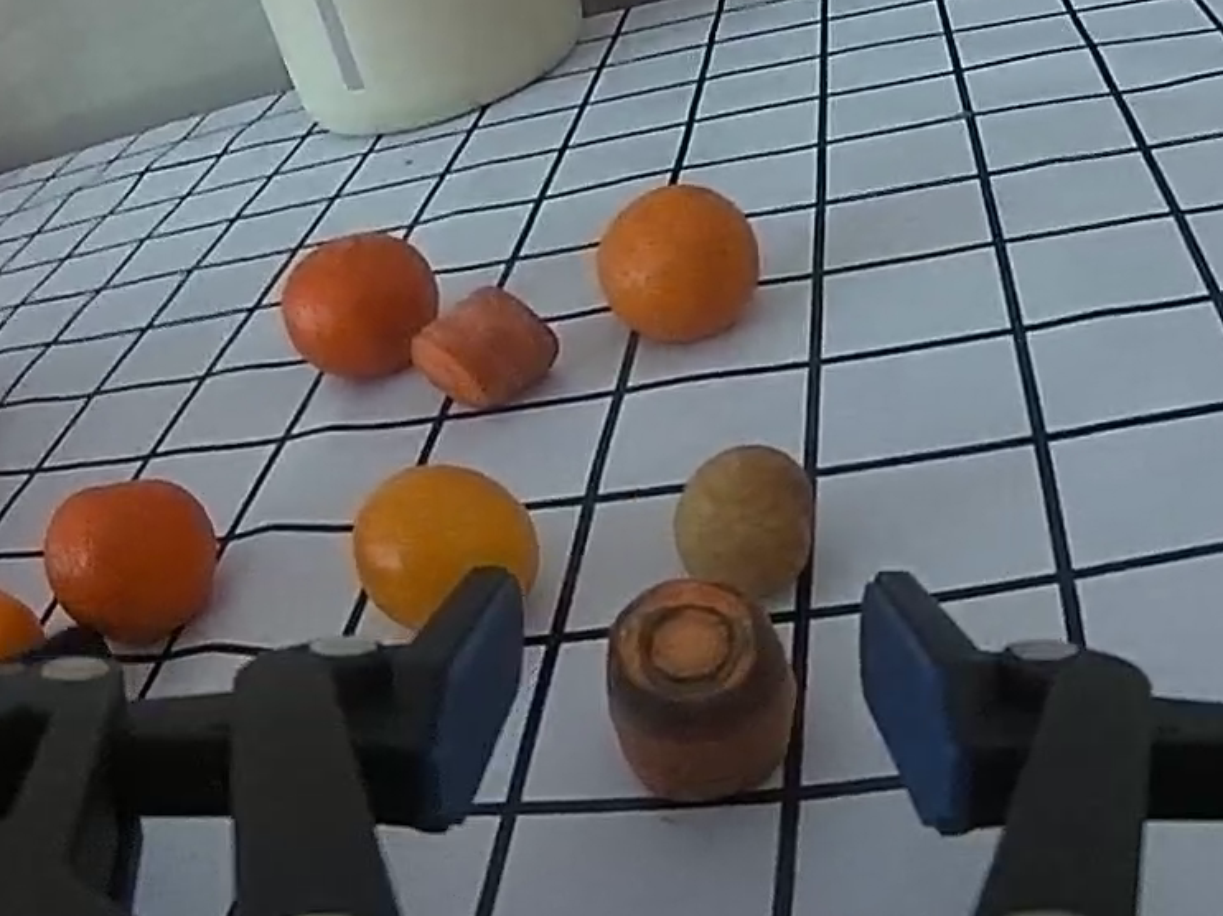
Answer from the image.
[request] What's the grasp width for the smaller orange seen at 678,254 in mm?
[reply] about 38 mm
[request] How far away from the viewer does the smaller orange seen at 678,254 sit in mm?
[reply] about 288 mm
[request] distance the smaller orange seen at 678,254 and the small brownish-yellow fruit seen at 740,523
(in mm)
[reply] about 95 mm
